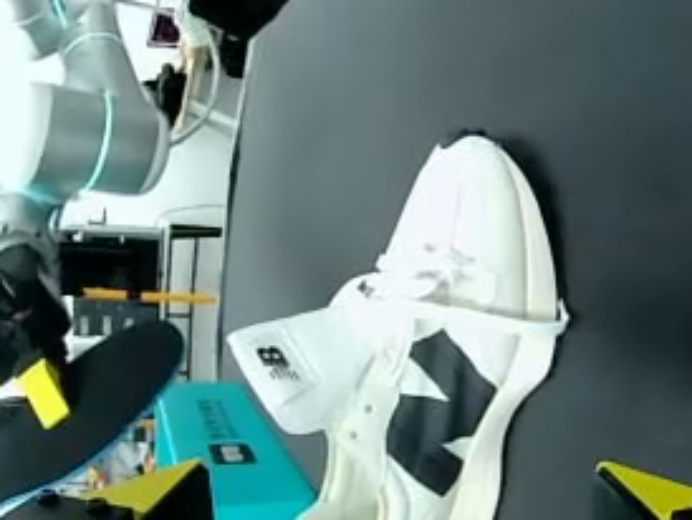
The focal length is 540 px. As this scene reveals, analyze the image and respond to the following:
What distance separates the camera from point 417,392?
284 millimetres

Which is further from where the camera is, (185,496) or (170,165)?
(170,165)

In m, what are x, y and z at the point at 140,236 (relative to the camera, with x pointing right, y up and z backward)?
(-1.123, 0.132, -2.755)

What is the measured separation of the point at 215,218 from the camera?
10.780 feet

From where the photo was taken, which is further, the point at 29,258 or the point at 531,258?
the point at 29,258

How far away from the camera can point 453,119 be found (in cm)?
39.3

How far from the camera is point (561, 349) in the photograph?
27.9 cm

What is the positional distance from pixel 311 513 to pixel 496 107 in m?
0.304

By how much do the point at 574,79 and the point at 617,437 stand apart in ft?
0.672

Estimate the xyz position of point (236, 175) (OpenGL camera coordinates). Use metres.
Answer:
(-0.228, 0.174, -1.078)

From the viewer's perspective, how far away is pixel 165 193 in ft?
10.285

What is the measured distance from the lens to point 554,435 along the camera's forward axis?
0.277 meters

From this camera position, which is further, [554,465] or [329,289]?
[329,289]

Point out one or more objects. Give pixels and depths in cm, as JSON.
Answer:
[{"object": "shoe", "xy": [435, 384], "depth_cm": 28.4}]

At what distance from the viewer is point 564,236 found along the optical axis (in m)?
0.284

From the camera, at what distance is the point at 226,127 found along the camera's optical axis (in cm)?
320.9

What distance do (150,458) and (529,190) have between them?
3.299 meters

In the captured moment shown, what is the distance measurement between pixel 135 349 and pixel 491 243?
0.761 feet
